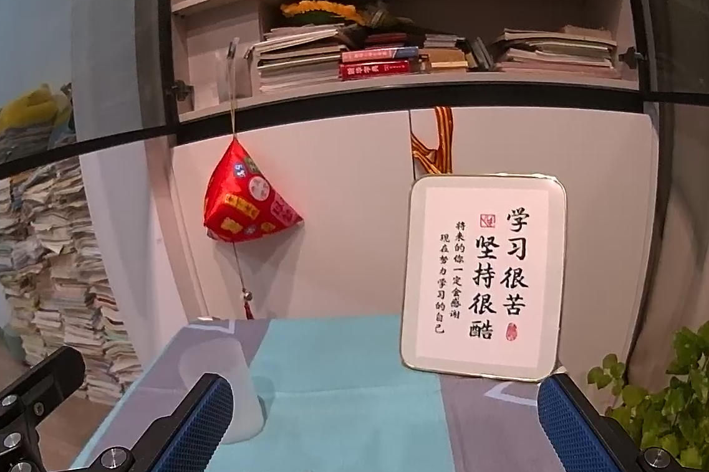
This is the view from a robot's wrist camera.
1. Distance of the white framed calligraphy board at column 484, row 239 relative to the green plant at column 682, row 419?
approximately 40.1 centimeters
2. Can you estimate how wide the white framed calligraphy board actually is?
approximately 19.0 centimeters
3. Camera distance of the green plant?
approximately 39.8 centimeters
